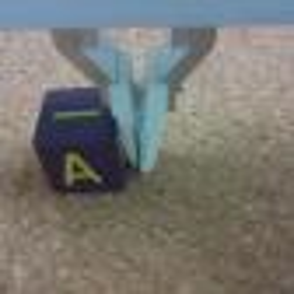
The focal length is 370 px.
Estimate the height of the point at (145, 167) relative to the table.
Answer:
Its height is 0.0 in.
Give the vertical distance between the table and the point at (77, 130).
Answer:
Its height is 1.5 in.
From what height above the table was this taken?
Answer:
The camera is at 5.8 in.
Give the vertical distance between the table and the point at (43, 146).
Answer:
Its height is 1.4 in.
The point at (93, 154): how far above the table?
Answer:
Its height is 1.2 in.
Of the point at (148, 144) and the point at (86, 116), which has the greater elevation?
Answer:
The point at (86, 116) is higher.
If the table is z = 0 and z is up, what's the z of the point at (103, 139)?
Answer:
It's 1.5 in up.
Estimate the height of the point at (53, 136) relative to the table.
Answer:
Its height is 1.5 in.
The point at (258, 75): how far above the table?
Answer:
Its height is 0.0 in.
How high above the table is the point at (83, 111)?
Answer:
Its height is 1.6 in.
